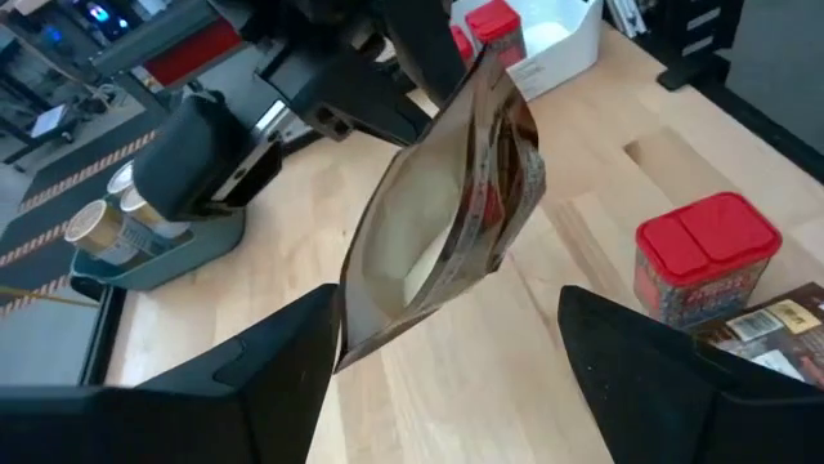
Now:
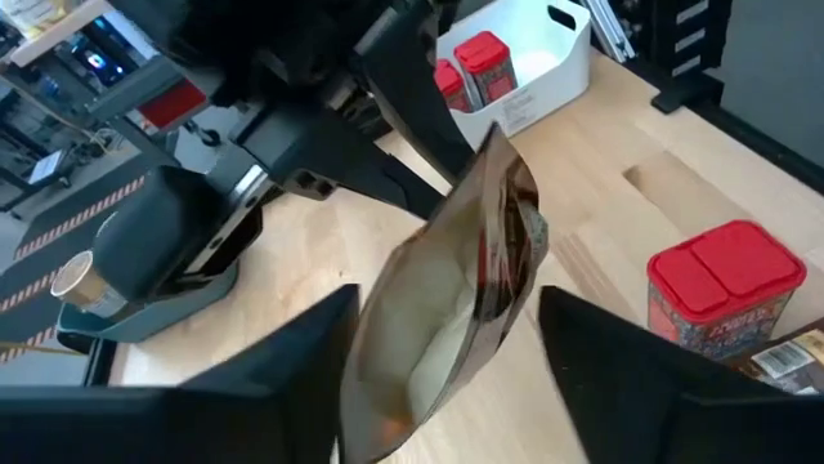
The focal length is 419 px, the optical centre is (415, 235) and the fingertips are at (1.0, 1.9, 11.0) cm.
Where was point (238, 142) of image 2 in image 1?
[264, 76]
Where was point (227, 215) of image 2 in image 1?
[251, 148]
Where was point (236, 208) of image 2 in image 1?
[259, 141]
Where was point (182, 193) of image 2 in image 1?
[212, 123]
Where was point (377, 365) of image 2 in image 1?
[378, 266]
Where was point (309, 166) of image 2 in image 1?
[329, 100]
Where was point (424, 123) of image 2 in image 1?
[438, 71]
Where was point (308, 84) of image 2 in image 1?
[329, 23]
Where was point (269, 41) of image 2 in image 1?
out of view
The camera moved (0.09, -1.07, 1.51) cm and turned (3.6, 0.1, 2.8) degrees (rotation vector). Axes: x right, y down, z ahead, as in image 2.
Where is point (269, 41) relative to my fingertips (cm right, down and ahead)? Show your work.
Same point in image 1: out of view, so can't triangulate
Depth by eye ≈ 12.4 cm
Right of the camera = (x − centre x) × depth / focal length = (269 − 415) × 12.4 / 419 = -4.3 cm
Down from the camera = (y − centre y) × depth / focal length = (41 − 235) × 12.4 / 419 = -5.7 cm
Offset = (right, down, depth) − fingertips = (-4.3, -5.7, 12.4) − (1.0, 1.9, 11.0) = (-5.3, -7.6, 1.4) cm
Between the fingers? no
